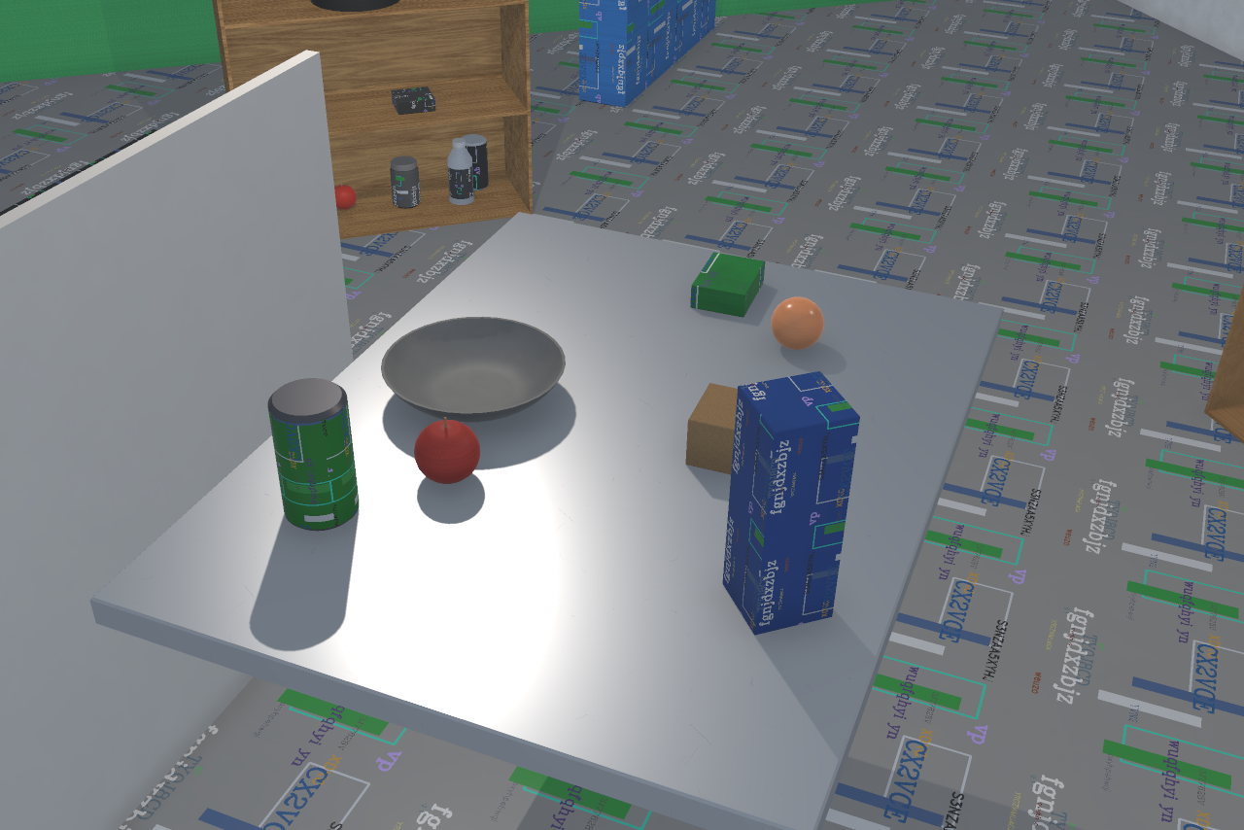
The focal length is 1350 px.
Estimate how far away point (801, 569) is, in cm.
106.3
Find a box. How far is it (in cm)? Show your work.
Pixel: (788, 500)
Endpoints: (781, 628), (801, 374)
Span in the image = sqrt((801 - 781)^2 + (628 - 374)^2) = 255 px
Actual span ≈ 21.0 cm
Distance from the camera = focal length * actual span / span in the image = 1350 * 21.0 / 255 = 111.2 cm
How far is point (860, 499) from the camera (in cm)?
124.0
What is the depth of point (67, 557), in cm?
150.1
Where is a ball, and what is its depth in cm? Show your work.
Pixel: (797, 323)
Endpoints: (797, 296), (797, 349)
Span in the image = 349 - 296 = 53 px
Actual span ≈ 5.5 cm
Distance from the camera = focal length * actual span / span in the image = 1350 * 5.5 / 53 = 140.1 cm
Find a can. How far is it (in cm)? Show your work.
Pixel: (314, 453)
Endpoints: (304, 379), (325, 528)
Span in the image = sqrt((325 - 304)^2 + (528 - 379)^2) = 150 px
Actual span ≈ 13.2 cm
Distance from the camera = focal length * actual span / span in the image = 1350 * 13.2 / 150 = 118.8 cm
